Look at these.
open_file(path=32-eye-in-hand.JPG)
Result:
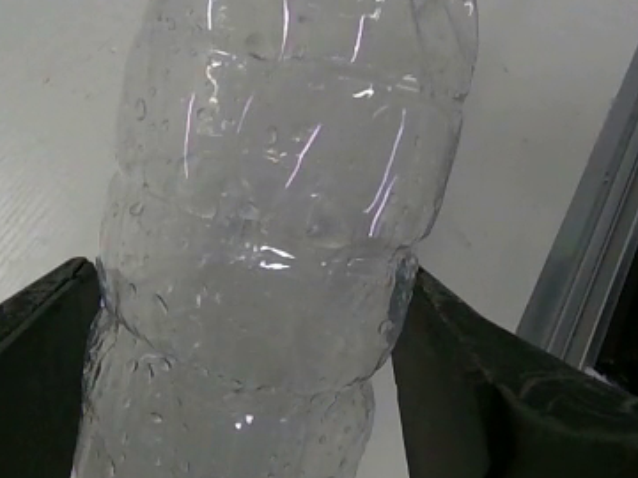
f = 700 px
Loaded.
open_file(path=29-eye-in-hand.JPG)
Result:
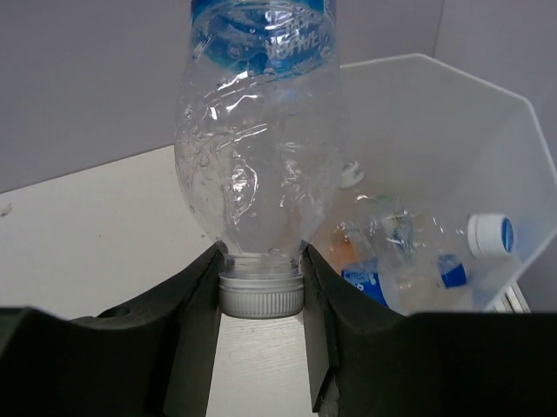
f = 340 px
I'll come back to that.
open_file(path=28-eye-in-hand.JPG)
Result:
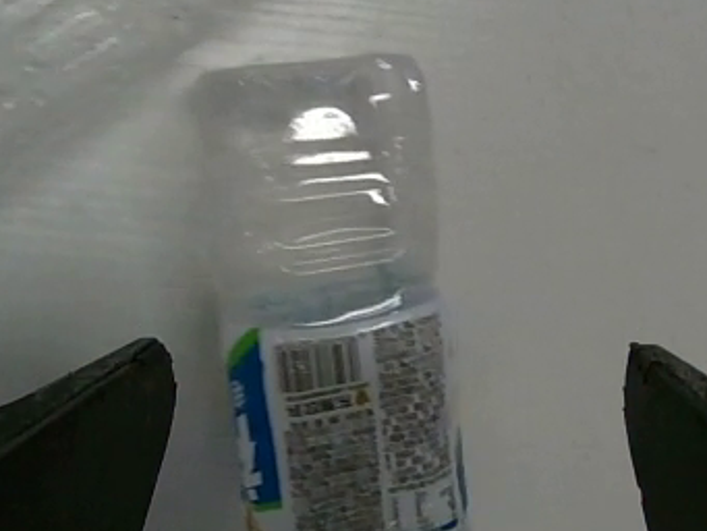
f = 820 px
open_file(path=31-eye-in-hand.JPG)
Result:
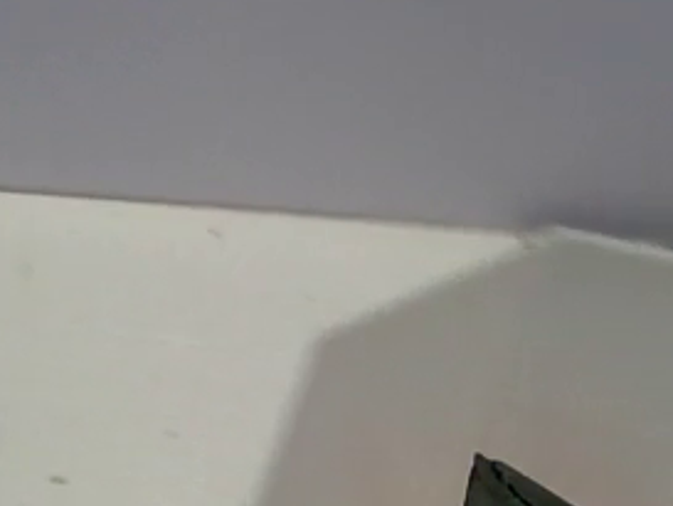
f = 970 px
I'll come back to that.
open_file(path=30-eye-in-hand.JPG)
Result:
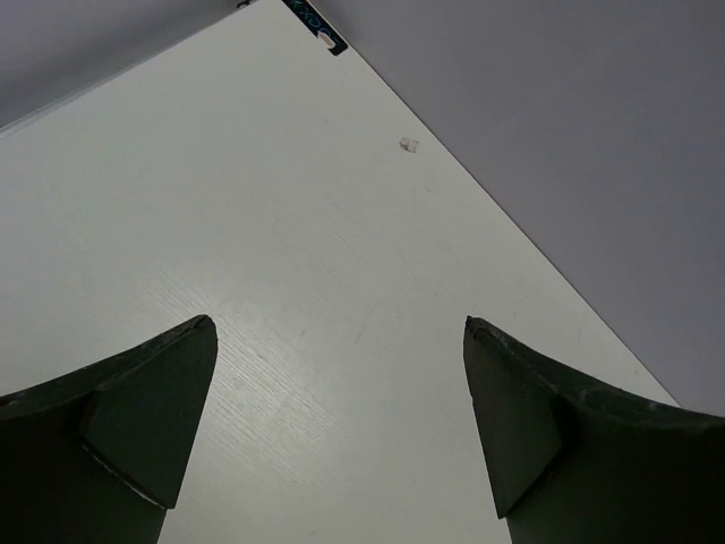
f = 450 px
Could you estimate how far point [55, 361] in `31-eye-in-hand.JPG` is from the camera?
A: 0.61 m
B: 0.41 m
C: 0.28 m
A: 0.61 m

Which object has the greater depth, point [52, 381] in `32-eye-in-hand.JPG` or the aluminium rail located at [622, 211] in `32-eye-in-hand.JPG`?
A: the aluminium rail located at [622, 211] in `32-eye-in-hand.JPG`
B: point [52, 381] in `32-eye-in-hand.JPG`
A: the aluminium rail located at [622, 211] in `32-eye-in-hand.JPG`

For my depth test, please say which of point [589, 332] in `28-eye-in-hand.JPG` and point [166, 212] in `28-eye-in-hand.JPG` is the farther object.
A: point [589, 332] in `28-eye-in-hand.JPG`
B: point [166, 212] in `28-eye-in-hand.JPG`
A: point [589, 332] in `28-eye-in-hand.JPG`

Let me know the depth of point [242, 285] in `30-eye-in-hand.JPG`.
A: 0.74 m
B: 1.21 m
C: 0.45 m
C: 0.45 m

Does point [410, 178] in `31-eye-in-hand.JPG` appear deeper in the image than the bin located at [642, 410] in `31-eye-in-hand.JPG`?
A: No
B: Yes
B: Yes

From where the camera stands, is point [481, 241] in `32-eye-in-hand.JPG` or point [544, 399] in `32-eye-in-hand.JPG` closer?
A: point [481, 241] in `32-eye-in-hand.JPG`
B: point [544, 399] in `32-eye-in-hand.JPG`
B: point [544, 399] in `32-eye-in-hand.JPG`

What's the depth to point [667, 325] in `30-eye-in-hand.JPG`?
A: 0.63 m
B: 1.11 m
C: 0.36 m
A: 0.63 m

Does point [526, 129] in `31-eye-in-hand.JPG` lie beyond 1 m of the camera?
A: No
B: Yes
A: No

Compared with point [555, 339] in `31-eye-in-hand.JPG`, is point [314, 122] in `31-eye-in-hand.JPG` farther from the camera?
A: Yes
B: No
A: Yes

